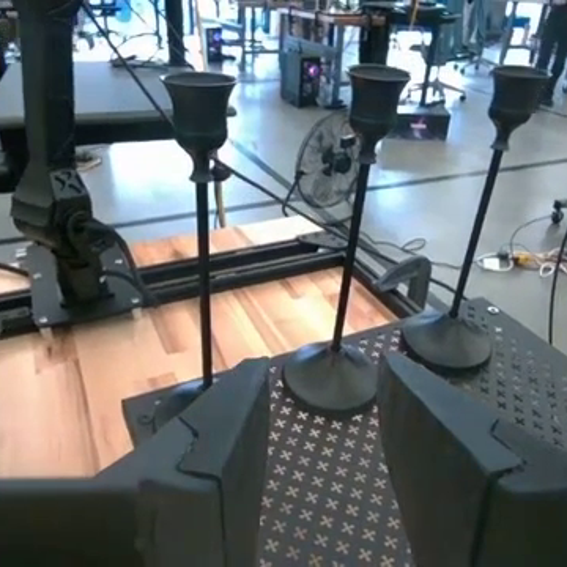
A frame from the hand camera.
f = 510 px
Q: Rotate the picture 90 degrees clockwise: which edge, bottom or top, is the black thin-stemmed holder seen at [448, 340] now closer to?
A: bottom
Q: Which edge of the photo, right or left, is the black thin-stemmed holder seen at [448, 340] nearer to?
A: right
